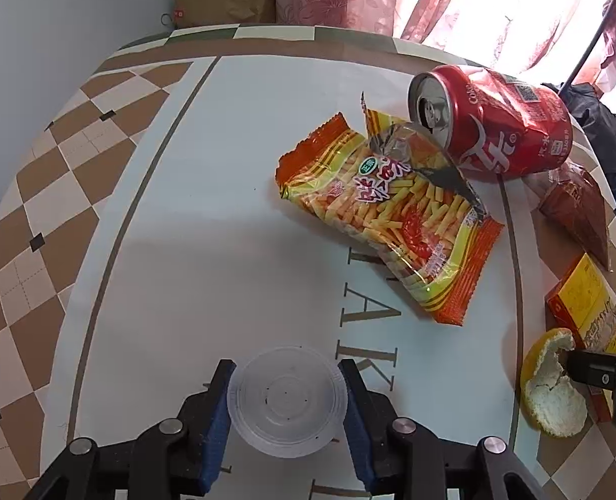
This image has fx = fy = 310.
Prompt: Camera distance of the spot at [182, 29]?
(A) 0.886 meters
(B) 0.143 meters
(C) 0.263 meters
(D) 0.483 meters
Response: (C)

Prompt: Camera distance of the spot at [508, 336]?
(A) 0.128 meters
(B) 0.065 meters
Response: (A)

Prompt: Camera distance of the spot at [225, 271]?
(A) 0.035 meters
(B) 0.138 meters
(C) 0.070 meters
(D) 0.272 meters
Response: (B)

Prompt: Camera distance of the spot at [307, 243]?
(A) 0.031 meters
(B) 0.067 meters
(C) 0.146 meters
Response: (C)

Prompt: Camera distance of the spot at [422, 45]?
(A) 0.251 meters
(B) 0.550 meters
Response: (A)

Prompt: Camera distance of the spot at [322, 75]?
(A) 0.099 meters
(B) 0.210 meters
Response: (B)

